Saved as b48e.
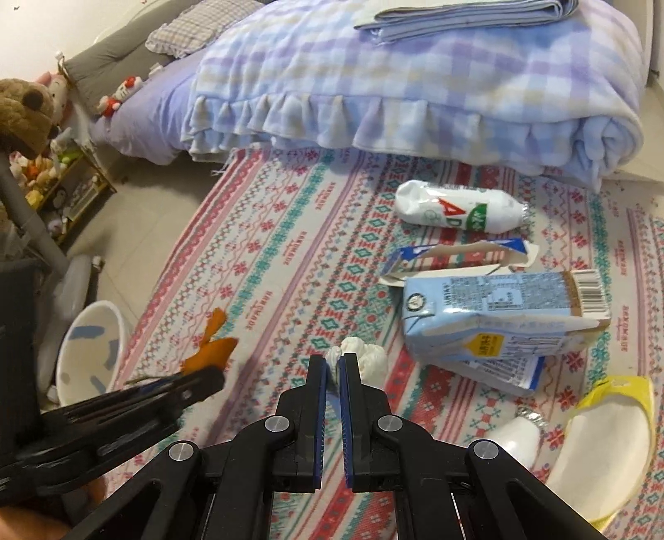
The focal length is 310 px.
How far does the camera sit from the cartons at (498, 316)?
13.5cm
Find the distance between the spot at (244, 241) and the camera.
33.1cm
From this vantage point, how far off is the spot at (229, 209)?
36.8cm
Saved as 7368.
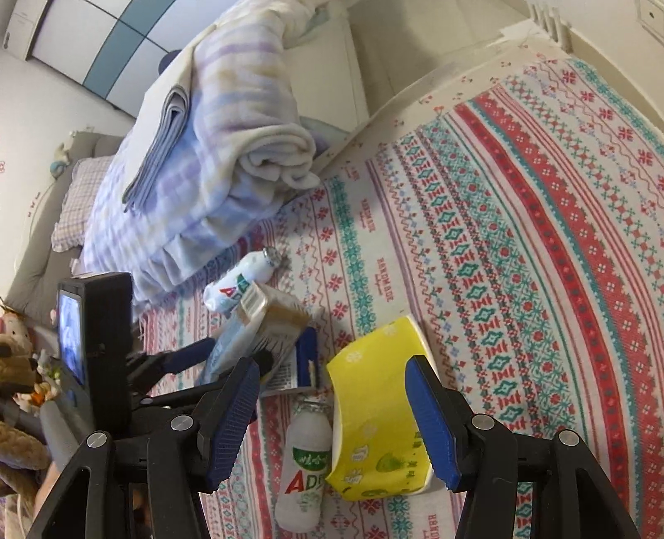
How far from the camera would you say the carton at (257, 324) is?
22.3cm
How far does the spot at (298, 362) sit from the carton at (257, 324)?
5.7cm
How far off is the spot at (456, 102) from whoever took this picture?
26.7cm
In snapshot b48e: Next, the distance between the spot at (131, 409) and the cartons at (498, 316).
18.8cm
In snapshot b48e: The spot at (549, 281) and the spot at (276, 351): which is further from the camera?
the spot at (276, 351)
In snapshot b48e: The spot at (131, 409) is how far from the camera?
12.0cm
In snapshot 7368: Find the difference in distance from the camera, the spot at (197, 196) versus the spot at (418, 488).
14.2cm
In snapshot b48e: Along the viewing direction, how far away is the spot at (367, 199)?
30.9cm
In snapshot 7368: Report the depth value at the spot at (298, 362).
25.6cm
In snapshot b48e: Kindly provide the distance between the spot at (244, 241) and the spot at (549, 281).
29.4cm
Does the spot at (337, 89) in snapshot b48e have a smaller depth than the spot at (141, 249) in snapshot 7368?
yep
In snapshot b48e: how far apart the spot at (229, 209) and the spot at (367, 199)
17.7cm
